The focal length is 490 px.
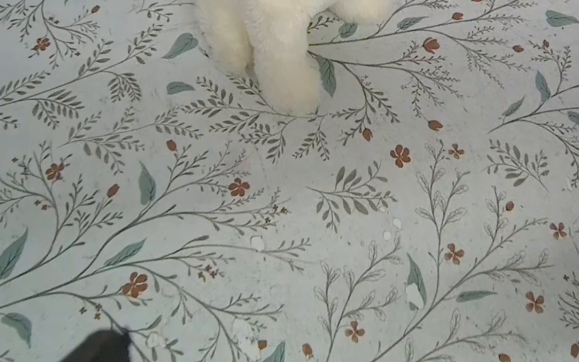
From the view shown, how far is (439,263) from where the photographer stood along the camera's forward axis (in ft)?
1.17

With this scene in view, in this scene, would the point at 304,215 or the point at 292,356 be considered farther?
the point at 304,215

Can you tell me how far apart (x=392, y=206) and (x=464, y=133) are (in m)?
0.08

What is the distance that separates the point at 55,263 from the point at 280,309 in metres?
0.16

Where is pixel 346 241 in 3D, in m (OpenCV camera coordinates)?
(0.043, 0.039, 0.367)

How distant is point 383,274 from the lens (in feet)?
1.18

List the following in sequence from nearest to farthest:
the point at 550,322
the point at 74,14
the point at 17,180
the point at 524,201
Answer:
the point at 550,322
the point at 524,201
the point at 17,180
the point at 74,14

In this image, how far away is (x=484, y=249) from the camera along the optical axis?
0.35 meters

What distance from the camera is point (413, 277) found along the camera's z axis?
35.5 centimetres

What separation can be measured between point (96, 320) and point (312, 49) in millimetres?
240

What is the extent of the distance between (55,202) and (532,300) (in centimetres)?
34.6

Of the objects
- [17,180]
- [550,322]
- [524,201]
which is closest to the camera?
[550,322]

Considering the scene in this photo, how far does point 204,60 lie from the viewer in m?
0.42

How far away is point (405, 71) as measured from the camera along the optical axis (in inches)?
15.90

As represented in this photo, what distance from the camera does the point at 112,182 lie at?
0.40 m

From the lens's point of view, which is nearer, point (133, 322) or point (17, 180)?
point (133, 322)

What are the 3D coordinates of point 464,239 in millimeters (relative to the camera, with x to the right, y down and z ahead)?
(129, 40, 358)

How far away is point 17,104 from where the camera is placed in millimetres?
423

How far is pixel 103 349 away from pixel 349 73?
0.34 m

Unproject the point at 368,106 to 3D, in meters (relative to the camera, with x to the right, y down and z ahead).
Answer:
(0.065, -0.057, 0.397)

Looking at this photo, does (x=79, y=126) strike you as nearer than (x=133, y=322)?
No

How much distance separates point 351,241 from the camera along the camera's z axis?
36.7cm

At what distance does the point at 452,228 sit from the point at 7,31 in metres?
0.40
